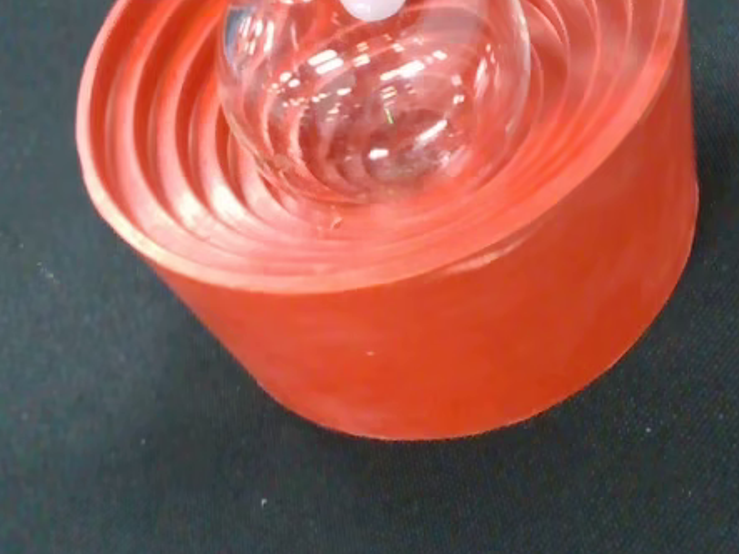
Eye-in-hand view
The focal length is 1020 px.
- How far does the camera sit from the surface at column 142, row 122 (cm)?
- Approx. 16.6 centimetres
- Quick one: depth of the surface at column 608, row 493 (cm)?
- Approx. 15.6 centimetres
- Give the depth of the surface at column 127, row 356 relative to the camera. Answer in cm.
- Approx. 19.7 centimetres
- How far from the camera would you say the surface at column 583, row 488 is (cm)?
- Approx. 15.7 centimetres
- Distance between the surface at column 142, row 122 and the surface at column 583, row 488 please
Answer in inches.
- Approx. 3.6 inches
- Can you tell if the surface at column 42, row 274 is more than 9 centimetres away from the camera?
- Yes
